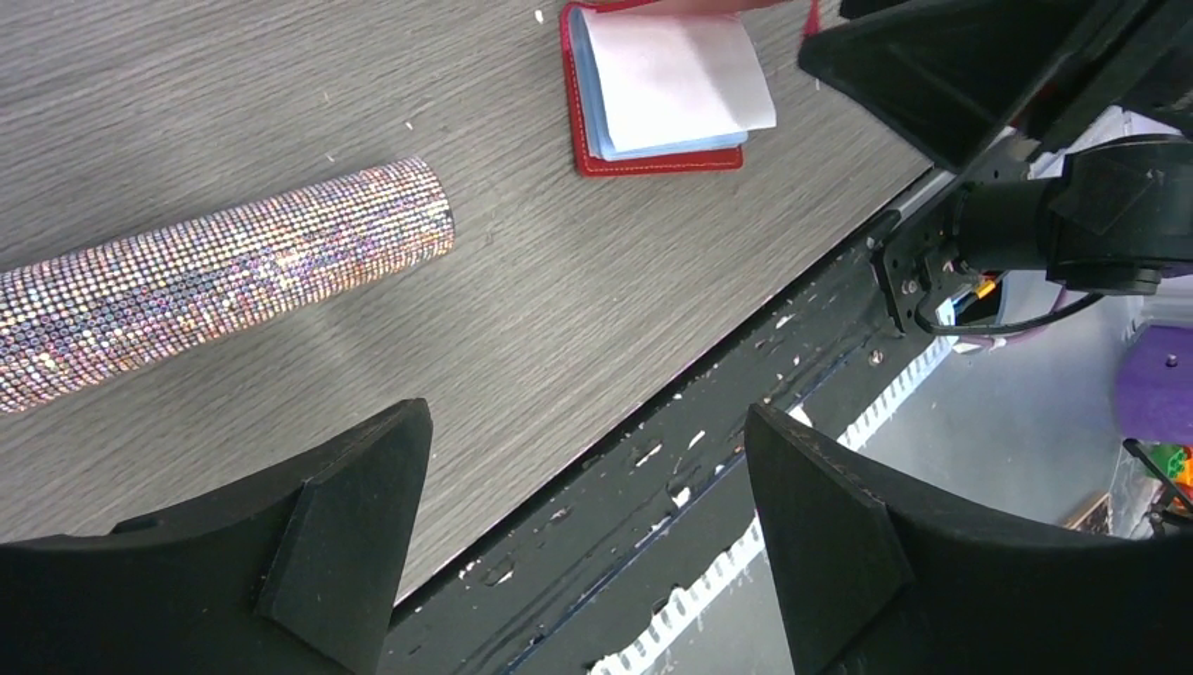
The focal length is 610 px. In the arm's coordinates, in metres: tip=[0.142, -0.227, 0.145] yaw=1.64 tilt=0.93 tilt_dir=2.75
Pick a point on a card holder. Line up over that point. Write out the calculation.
Card holder: pixel (706, 161)
Where the gripper would land: (428, 361)
Gap right in the image: about 0.144 m
Gap up in the image: about 0.099 m
Image right, in the arm's axes = (cos(yaw), sin(yaw)) = (cos(1.64), sin(1.64)) = (-0.069, 0.998)
Image up, in the arm's axes = (-sin(yaw), cos(yaw)) = (-0.998, -0.069)
Move = gap right * image right + gap up * image up = 0.144 * (-0.069, 0.998) + 0.099 * (-0.998, -0.069) = (-0.109, 0.137) m
Goal = tip + move = (0.142, -0.227) + (-0.109, 0.137) = (0.033, -0.090) m
Length of the move = sqrt((-0.109)^2 + 0.137^2) = 0.175 m
Lined up to begin with (within 0.02 m)? 0.175 >= 0.02, so no
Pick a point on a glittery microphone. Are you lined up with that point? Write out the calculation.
Glittery microphone: pixel (113, 305)
Where the gripper would land: (428, 361)
Gap right in the image: about -0.103 m
Gap up in the image: about 0.025 m
Image right, in the arm's axes = (cos(yaw), sin(yaw)) = (cos(1.64), sin(1.64)) = (-0.069, 0.998)
Image up, in the arm's axes = (-sin(yaw), cos(yaw)) = (-0.998, -0.069)
Move = gap right * image right + gap up * image up = -0.103 * (-0.069, 0.998) + 0.025 * (-0.998, -0.069) = (-0.018, -0.105) m
Goal = tip + move = (0.142, -0.227) + (-0.018, -0.105) = (0.124, -0.332) m
Length of the move = sqrt((-0.018)^2 + (-0.105)^2) = 0.107 m
Lined up (within 0.02 m)? 0.107 >= 0.02, so no
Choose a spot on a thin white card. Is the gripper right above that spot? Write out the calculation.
Thin white card: pixel (685, 92)
Where the gripper would land: (428, 361)
Gap right in the image: about 0.122 m
Gap up in the image: about 0.129 m
Image right, in the arm's axes = (cos(yaw), sin(yaw)) = (cos(1.64), sin(1.64)) = (-0.069, 0.998)
Image up, in the arm's axes = (-sin(yaw), cos(yaw)) = (-0.998, -0.069)
Move = gap right * image right + gap up * image up = 0.122 * (-0.069, 0.998) + 0.129 * (-0.998, -0.069) = (-0.137, 0.113) m
Goal = tip + move = (0.142, -0.227) + (-0.137, 0.113) = (0.005, -0.114) m
Length of the move = sqrt((-0.137)^2 + 0.113^2) = 0.178 m
Lined up (within 0.02 m)? 0.178 >= 0.02, so no
